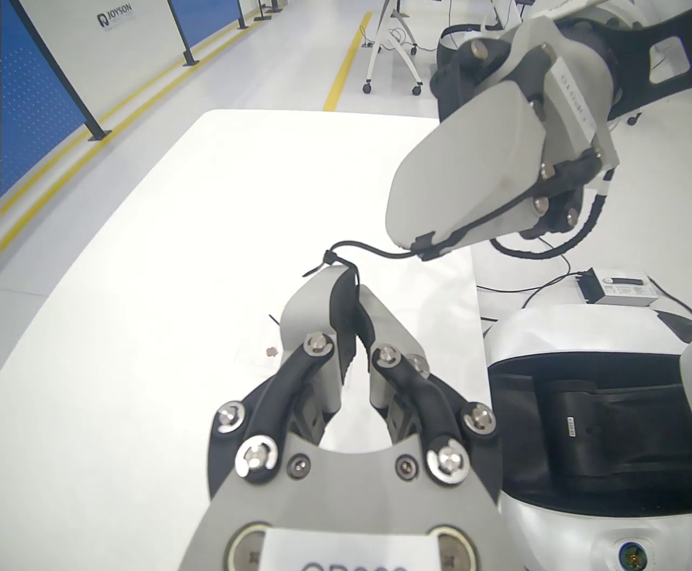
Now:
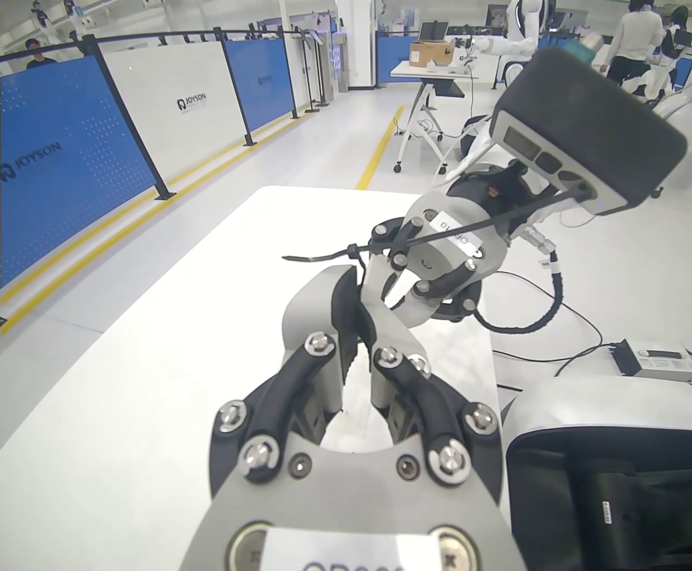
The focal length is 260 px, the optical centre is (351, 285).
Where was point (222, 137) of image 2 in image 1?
[157, 57]
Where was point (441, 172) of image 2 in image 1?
[415, 92]
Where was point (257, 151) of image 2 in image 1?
[201, 70]
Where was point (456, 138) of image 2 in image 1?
[432, 52]
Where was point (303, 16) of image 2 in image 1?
out of view
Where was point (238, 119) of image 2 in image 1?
[173, 33]
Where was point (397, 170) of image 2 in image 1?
[366, 90]
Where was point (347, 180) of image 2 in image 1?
[311, 105]
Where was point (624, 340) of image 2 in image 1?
[590, 269]
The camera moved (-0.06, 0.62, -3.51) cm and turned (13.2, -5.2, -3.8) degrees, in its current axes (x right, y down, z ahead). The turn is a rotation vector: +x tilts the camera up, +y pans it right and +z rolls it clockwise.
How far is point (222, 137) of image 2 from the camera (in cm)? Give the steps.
Same point in image 1: (157, 57)
Lens distortion: too large to triangulate
Depth ≈ 277.9 cm
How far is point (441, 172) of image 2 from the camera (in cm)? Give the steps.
Same point in image 1: (415, 92)
Lens distortion: small
Without the rotation = (415, 92) rotated by (-13.2, 5.2, 3.8) degrees = (441, 174)
Shift in y = 174 − 172 = 2 px, too small to triangulate
Depth ≈ 225.0 cm
